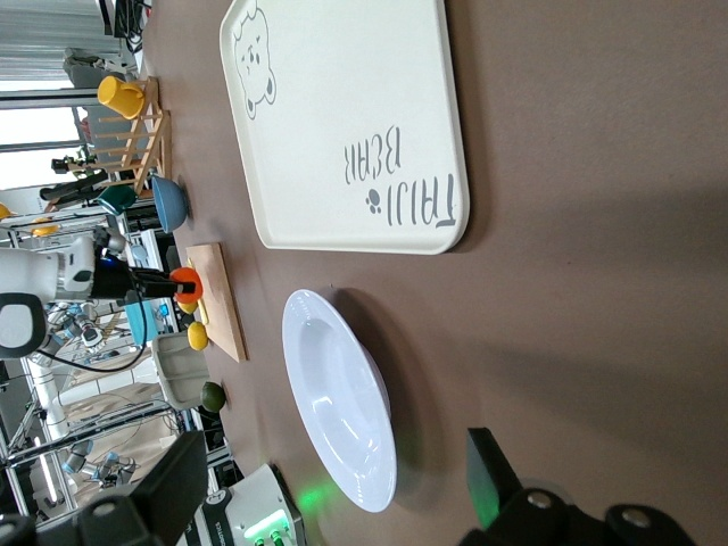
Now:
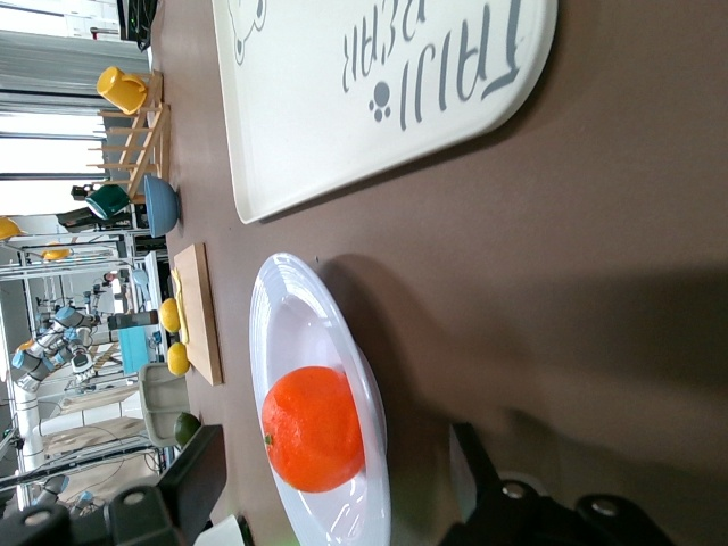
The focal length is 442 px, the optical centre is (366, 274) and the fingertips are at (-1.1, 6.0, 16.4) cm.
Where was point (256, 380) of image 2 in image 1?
[290, 372]
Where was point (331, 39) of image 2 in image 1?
[335, 143]
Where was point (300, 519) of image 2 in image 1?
[333, 463]
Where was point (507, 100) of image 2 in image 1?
[449, 240]
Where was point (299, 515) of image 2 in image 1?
[332, 461]
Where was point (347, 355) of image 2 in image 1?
[360, 359]
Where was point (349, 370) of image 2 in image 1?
[362, 369]
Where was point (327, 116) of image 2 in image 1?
[334, 193]
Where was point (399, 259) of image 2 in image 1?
[392, 302]
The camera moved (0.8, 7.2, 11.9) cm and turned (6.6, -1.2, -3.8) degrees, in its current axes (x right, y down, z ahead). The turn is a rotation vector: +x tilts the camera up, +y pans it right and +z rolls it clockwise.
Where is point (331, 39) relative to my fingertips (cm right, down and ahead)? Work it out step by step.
Match in image 1: (335, 143)
Lens distortion: small
Without the rotation = (335, 143) rotated by (-6.6, 1.2, 3.8) degrees = (352, 195)
Disparity in y = 195 - 39 = 156 px
Pixels from centre = 195 - 274 = -79 px
Depth = (focal length * move down - pixels from centre * move ahead) / disparity = (442 * 7.2 - (-79) * 11.9) / 156 = (3182.4 - (-940.1)) / 156 = 4122.5 / 156 = 26.4 cm
Right of the camera ~ -2.1 cm
Down from the camera ~ -14.2 cm
From the fingertips = (right, down, depth) - fingertips = (-2.1, -14.2, 26.4) - (-1.1, 6.0, 16.4) = (-1.0, -20.2, 10.0) cm
Between the fingers? no
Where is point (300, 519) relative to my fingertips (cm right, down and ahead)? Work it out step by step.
Match in image 1: (333, 463)
Lens distortion: small
Without the rotation = (333, 463) rotated by (-6.6, 1.2, 3.8) degrees = (326, 524)
Disparity in x = 326 - 300 = 26 px
Pixels from centre = 326 - 366 = -40 px
Depth = (focal length * move right - pixels from centre * move ahead) / disparity = (442 * 0.8 - (-40) * 11.9) / 26 = (353.6 - (-476)) / 26 = 829.6 / 26 = 31.9 cm
Right of the camera = (x - centre x) * depth / focal length = (300 - 366) * 31.9 / 442 = -4.8 cm
Down from the camera = (y - centre y) * depth / focal length = (519 - 274) * 31.9 / 442 = 17.7 cm
From the fingertips = (right, down, depth) - fingertips = (-4.8, 17.7, 31.9) - (-1.1, 6.0, 16.4) = (-3.7, 11.7, 15.5) cm
Between the fingers? no
